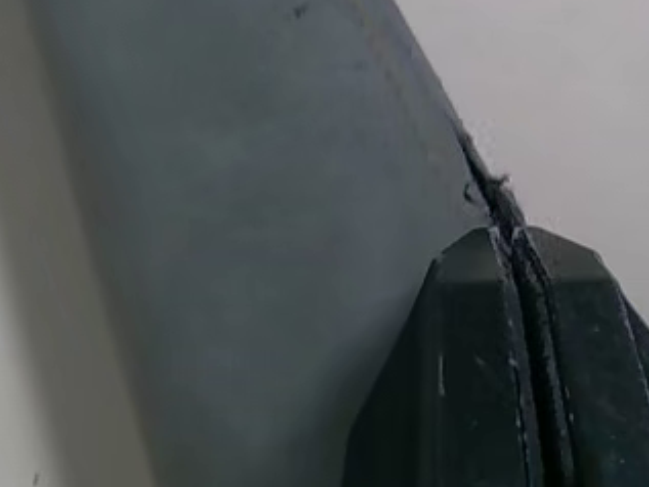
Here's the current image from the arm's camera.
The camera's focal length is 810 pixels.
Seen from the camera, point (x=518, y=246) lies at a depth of 9cm.
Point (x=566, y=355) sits 7cm from the camera.
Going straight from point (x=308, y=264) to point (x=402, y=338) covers 2cm.
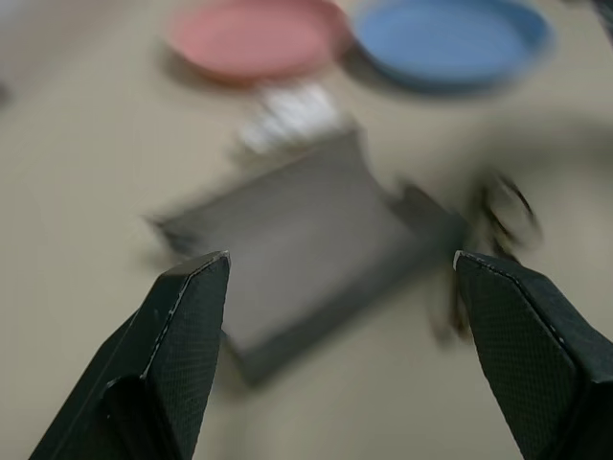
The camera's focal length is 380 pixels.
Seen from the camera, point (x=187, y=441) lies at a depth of 7cm.
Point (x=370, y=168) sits 29cm from the camera.
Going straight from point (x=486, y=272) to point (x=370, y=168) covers 21cm.
